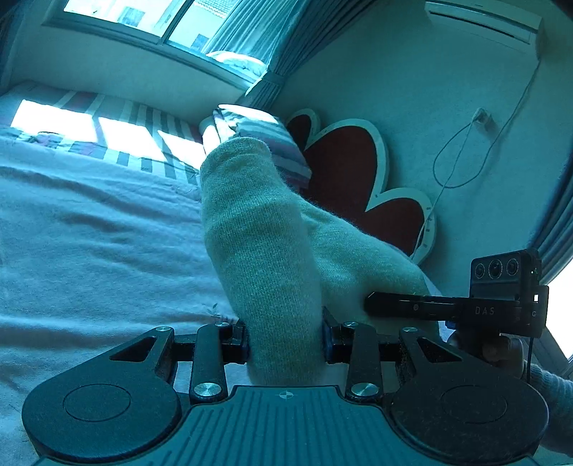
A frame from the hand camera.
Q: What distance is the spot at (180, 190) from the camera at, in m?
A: 0.392
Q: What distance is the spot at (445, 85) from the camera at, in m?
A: 1.091
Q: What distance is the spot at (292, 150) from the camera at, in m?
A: 1.363
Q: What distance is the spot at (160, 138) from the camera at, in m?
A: 1.186
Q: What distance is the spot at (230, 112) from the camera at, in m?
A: 1.412
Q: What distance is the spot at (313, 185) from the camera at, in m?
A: 1.636
